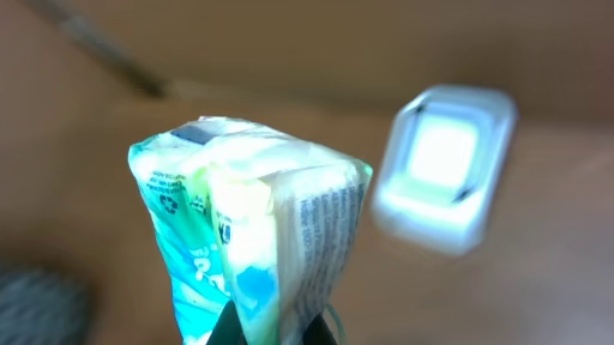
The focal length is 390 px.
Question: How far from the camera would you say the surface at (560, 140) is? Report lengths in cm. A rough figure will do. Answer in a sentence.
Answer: From the look of it, the surface at (560, 140) is 38 cm from the camera.

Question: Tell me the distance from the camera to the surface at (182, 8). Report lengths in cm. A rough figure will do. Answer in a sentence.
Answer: The distance from the camera to the surface at (182, 8) is 48 cm.

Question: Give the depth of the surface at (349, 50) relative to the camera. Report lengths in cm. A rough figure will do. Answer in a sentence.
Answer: Measured from the camera, the surface at (349, 50) is 43 cm away.

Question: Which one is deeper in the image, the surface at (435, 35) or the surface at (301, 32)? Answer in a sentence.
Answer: Comparing the surface at (301, 32) with the surface at (435, 35), the object at greater depth is the surface at (301, 32).

